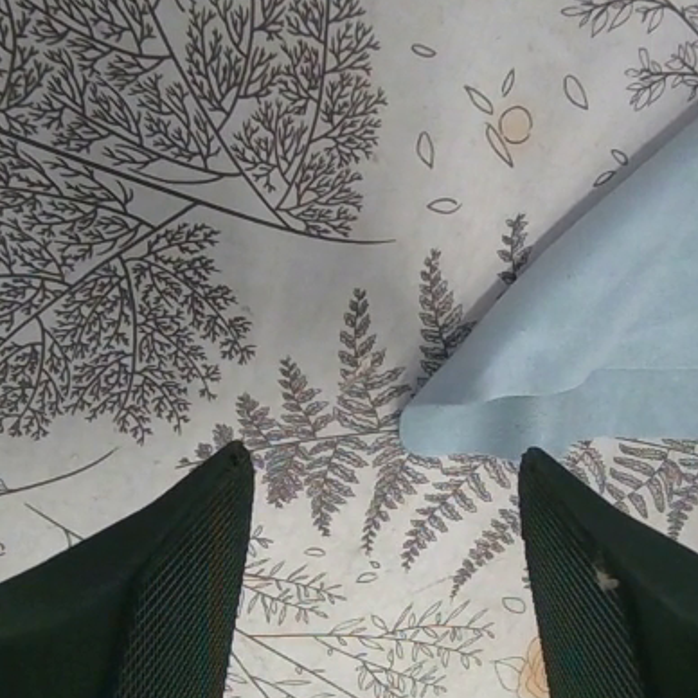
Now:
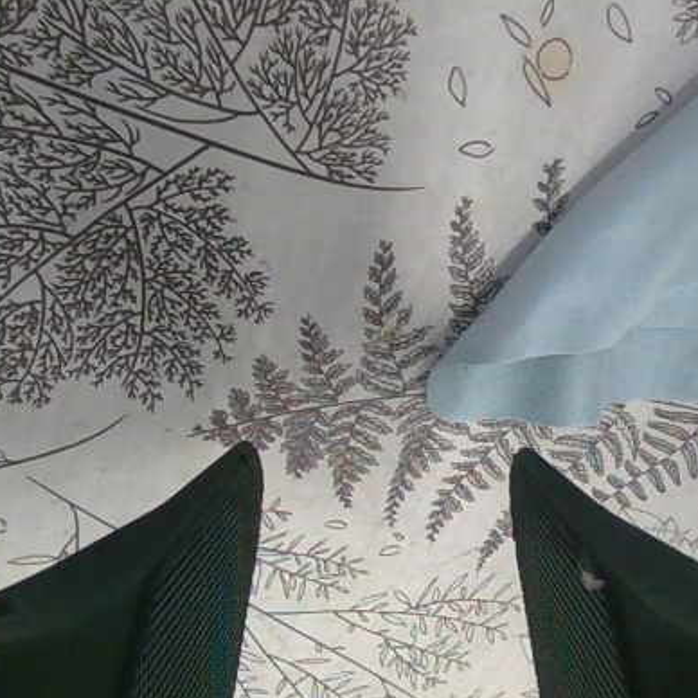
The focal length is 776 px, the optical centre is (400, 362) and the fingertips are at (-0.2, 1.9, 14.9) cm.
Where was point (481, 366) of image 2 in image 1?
[451, 404]
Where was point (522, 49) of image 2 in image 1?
[485, 116]
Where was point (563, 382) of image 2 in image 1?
[528, 421]
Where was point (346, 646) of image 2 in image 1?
[325, 669]
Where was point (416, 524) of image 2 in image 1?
[391, 552]
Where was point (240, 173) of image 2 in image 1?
[224, 228]
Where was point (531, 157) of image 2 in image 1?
[496, 213]
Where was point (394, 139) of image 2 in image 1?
[367, 197]
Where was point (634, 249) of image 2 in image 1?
[594, 297]
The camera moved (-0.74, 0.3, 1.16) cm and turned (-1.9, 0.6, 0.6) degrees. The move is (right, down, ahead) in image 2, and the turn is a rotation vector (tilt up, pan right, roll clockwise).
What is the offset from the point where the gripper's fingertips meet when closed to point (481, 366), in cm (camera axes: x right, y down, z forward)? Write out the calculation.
Match in image 1: (451, 404)
Lens distortion: small
With the camera's turn undone = (451, 404) rotated by (1.9, -0.6, -0.6) degrees = (443, 378)
Disparity in x = 443 − 481 = -38 px
Pixels from centre = 443 − 400 = 43 px
Depth = (focal length × move right − pixels from centre × move ahead) / disparity = (776 × (-0.74) − 43 × 1.16) / (-38) = (-574.24 − 49.88) / (-38) = -624.12 / (-38) = 16.4 cm
Right of the camera = (x − centre x) × depth / focal length = (481 − 400) × 16.4 / 776 = 1.7 cm
Down from the camera = (y − centre y) × depth / focal length = (366 − 362) × 16.4 / 776 = 0.1 cm
Offset = (right, down, depth) − fingertips = (1.7, 0.1, 16.4) − (-0.2, 1.9, 14.9) = (1.9, -1.8, 1.5) cm
Is that point where the fingertips would close? no
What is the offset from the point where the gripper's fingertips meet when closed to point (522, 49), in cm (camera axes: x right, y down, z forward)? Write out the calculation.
Match in image 1: (485, 116)
Lens distortion: small
With the camera's turn undone = (485, 116) rotated by (1.9, -0.6, -0.6) degrees = (475, 87)
Disparity in x = 475 − 522 = -47 px
Pixels from centre = 475 − 400 = 75 px
Depth = (focal length × move right − pixels from centre × move ahead) / disparity = (776 × (-0.74) − 75 × 1.16) / (-47) = (-574.24 − 87) / (-47) = -661.24 / (-47) = 14.1 cm
Right of the camera = (x − centre x) × depth / focal length = (522 − 400) × 14.1 / 776 = 2.2 cm
Down from the camera = (y − centre y) × depth / focal length = (49 − 362) × 14.1 / 776 = -5.7 cm
Offset = (right, down, depth) − fingertips = (2.2, -5.7, 14.1) − (-0.2, 1.9, 14.9) = (2.4, -7.6, -0.8) cm
Is that point where the fingertips would close? no
